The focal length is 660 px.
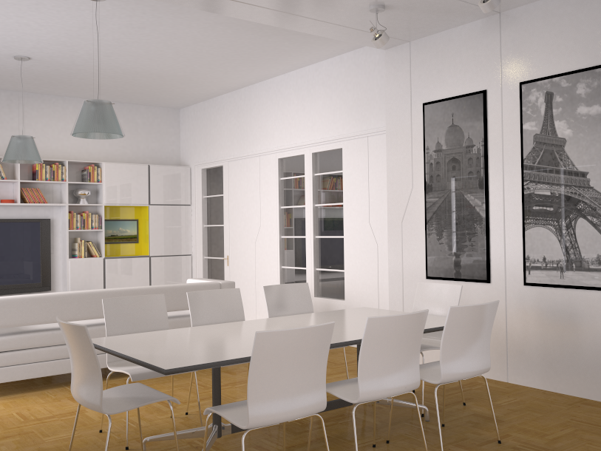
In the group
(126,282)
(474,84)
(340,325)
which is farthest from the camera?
(126,282)

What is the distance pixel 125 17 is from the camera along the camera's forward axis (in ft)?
21.1

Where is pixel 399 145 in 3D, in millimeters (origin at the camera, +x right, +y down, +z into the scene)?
(1046, -846, 6878)

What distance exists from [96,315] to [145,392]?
8.58 ft

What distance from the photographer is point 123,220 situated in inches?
418

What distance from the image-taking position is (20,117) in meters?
9.80

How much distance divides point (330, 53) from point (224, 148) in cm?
291

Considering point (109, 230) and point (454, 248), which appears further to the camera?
point (109, 230)

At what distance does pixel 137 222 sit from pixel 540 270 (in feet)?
23.1

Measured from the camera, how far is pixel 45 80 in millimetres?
9122

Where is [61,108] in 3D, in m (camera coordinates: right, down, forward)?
(-3.66, -1.80, 10.16)

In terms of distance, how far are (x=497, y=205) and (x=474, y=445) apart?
2429 mm

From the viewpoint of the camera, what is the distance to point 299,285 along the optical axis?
5757mm

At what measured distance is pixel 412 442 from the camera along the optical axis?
14.0 feet

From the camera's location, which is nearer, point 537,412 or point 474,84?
point 537,412

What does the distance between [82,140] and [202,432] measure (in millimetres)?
7337

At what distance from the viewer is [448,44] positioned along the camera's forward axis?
6.33m

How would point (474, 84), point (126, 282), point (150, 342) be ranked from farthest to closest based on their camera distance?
point (126, 282)
point (474, 84)
point (150, 342)

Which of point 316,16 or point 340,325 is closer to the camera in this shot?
point 340,325

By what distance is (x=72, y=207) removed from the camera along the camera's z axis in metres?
10.2

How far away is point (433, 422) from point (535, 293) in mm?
1625

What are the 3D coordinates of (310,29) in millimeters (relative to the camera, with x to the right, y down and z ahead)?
(101, -1890, 6312)

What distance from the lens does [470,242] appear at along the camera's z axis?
20.1ft
